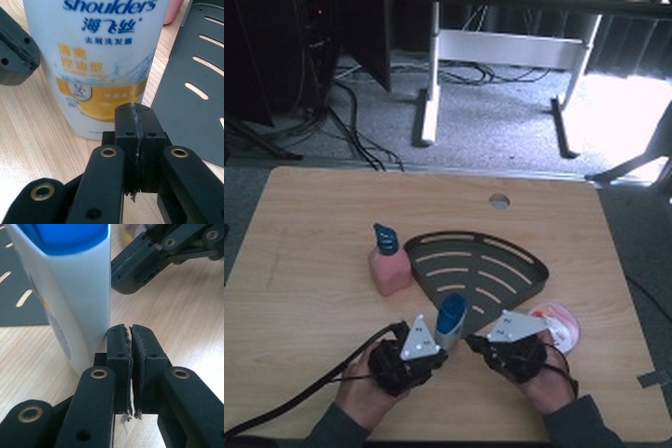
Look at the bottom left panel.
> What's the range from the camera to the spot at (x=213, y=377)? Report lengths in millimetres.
172 mm.
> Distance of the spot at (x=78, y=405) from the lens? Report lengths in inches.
2.3 in.
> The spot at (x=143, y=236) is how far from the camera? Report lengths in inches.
5.3 in.
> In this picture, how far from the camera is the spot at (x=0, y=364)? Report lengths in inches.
6.9 in.
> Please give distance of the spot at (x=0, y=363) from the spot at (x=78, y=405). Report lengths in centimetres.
14.9 cm.
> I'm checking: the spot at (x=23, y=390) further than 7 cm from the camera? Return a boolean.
True
